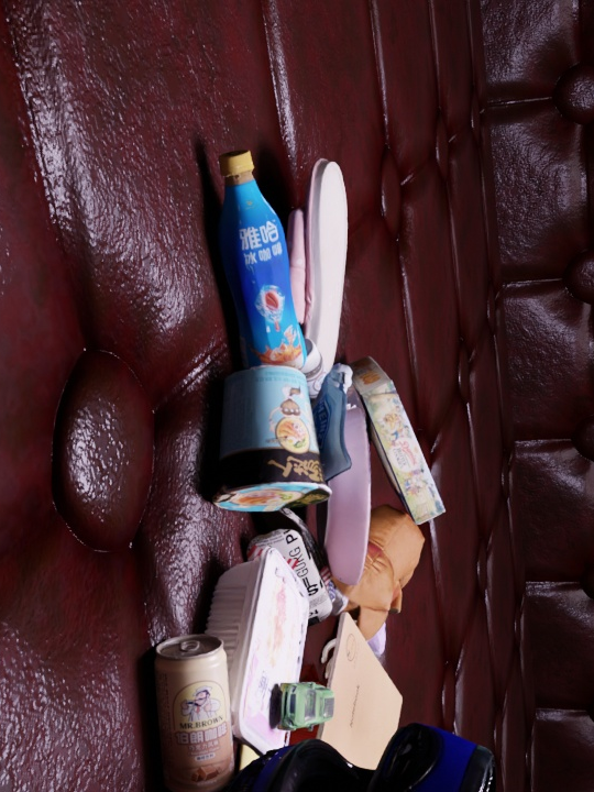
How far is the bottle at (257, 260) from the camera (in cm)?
96.8
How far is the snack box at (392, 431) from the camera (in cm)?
128.0
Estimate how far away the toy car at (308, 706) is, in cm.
93.9
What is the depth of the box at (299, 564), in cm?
106.5
